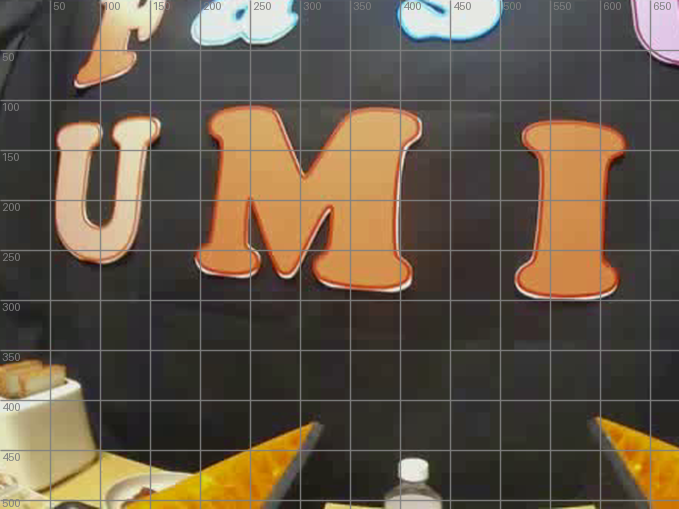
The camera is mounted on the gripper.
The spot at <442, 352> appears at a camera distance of 679 millimetres.
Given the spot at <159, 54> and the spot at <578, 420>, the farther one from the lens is the spot at <159, 54>.
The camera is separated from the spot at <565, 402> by 634 millimetres.
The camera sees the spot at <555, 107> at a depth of 654 millimetres.
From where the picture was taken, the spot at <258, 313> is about 747 millimetres away.
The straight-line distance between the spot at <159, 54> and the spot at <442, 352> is 778 millimetres.
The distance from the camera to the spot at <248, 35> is 787 millimetres.
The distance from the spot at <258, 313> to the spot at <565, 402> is 479 millimetres.
